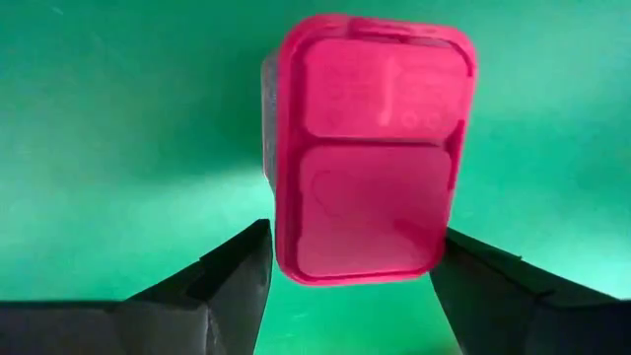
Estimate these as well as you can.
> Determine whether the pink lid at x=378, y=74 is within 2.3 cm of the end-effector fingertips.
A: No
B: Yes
A: No
